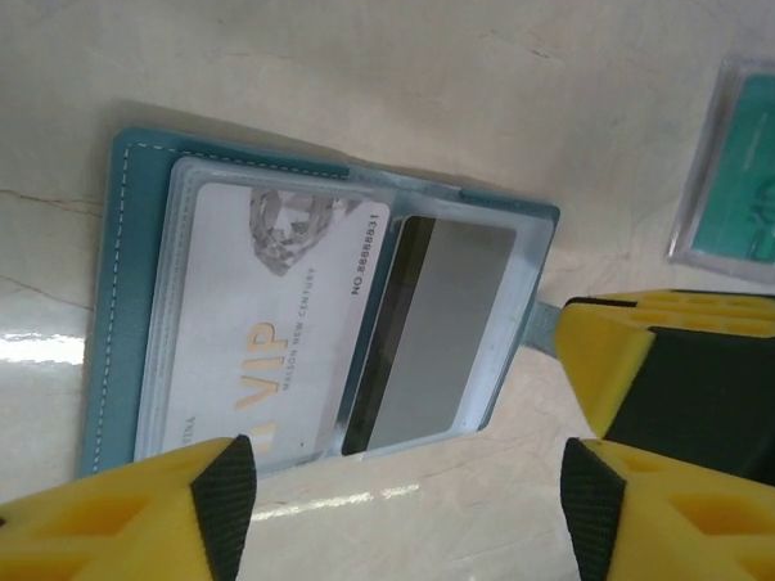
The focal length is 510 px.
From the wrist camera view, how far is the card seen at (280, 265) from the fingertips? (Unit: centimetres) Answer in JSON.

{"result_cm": 6.3}

